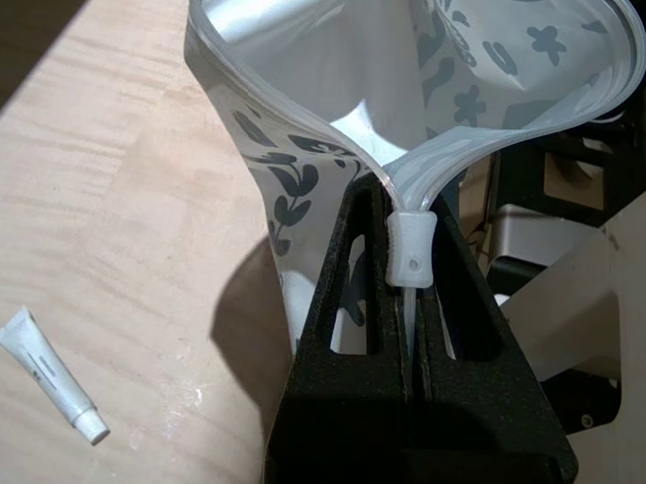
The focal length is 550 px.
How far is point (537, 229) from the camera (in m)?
0.46
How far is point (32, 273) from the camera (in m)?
0.28
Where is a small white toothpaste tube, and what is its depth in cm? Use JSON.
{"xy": [18, 335], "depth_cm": 26.1}
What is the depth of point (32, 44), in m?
0.34
